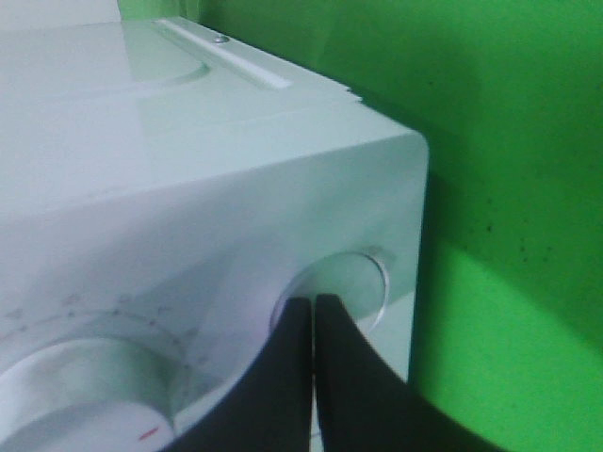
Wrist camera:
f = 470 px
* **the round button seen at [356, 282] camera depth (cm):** 11.9
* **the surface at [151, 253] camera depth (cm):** 9.4
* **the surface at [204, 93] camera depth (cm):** 14.3
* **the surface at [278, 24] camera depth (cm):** 21.0
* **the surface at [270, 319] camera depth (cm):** 11.3
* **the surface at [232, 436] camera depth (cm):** 6.4
